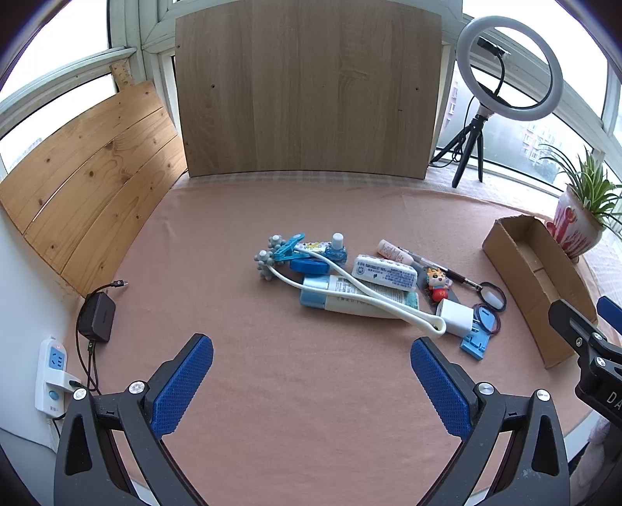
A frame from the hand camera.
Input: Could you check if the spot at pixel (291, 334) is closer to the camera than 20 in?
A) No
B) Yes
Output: B)
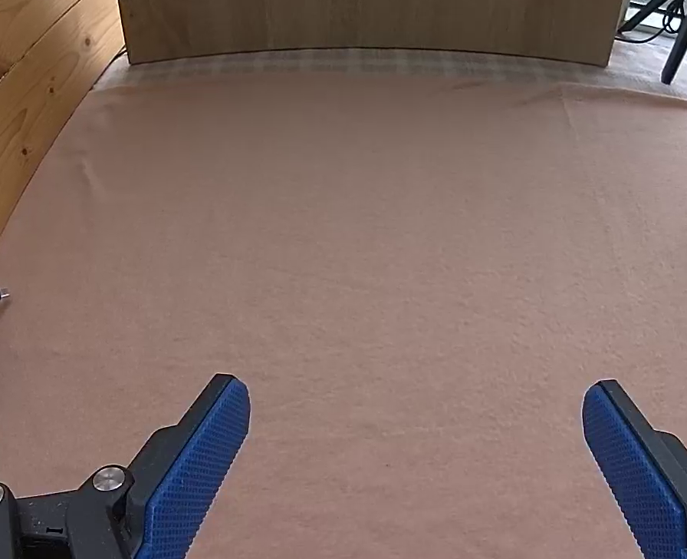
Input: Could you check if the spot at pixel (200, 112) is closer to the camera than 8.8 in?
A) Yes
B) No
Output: B)
